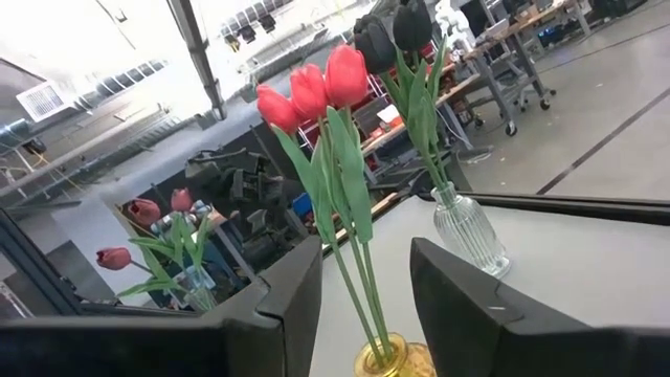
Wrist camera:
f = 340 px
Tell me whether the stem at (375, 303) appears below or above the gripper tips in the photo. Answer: below
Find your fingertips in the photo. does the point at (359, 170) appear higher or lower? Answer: higher
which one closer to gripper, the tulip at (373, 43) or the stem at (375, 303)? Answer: the stem
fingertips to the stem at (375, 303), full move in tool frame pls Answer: right by 1.9 cm; down by 11.7 cm; forward by 11.8 cm
